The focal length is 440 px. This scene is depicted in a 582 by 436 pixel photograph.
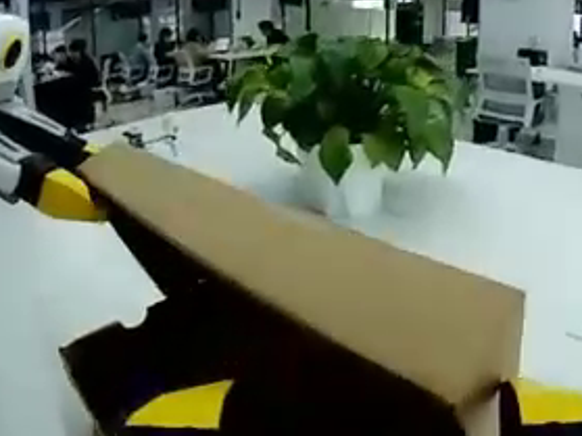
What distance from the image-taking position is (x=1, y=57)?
0.25 meters

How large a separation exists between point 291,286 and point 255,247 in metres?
0.03

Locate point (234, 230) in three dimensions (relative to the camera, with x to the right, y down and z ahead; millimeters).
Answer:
(-22, 5, 172)

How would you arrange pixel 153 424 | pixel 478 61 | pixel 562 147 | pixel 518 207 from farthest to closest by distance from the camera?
pixel 478 61 → pixel 562 147 → pixel 518 207 → pixel 153 424

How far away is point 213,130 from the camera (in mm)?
1392

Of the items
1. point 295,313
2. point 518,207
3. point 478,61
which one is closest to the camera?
point 295,313

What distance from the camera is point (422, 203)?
754 millimetres

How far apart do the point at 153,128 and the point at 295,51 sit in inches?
38.36

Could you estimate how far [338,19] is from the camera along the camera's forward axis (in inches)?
226.33

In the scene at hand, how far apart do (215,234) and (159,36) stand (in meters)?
6.58

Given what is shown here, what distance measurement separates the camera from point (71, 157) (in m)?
0.31

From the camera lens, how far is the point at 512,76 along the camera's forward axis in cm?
283.6

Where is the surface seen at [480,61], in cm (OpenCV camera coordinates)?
(143.8, -121.5, 301.2)

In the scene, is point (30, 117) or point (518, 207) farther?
point (518, 207)

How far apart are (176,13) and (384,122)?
6.37m

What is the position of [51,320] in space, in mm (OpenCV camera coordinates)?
(-314, 132, 498)

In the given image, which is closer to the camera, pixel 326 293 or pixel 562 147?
pixel 326 293

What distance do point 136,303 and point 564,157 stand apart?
307.8cm

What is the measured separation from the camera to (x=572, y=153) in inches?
103.23

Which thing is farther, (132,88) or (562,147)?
(132,88)

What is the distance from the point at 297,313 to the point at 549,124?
11.324 ft

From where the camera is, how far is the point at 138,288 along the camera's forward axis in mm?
562

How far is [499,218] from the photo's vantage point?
0.68 metres
